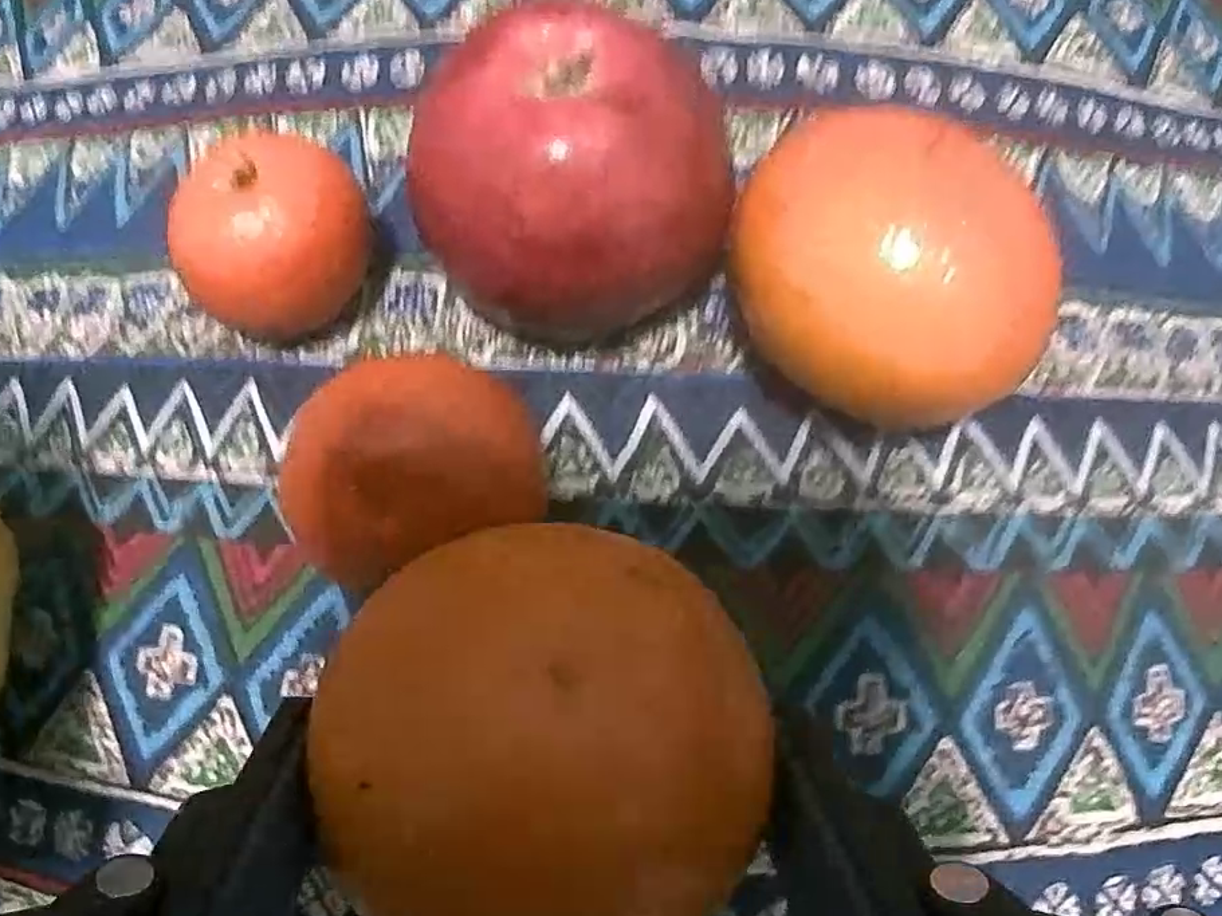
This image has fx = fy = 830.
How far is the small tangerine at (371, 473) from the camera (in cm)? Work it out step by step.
True span ≈ 4.6 cm
Opposite edges: (282, 513), (526, 406)
Apparent span = √((526 − 282)² + (513 − 406)²) = 266 px
Distance from the camera = focal length × true span ÷ apparent span = 830 × 4.6 ÷ 266 = 14.4 cm
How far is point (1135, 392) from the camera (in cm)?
16.1
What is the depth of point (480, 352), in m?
0.181
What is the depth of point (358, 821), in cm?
9.1
